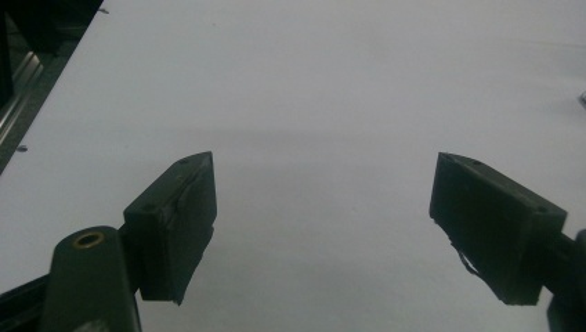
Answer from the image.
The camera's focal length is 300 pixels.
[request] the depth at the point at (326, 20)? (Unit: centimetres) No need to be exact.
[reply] 25 cm
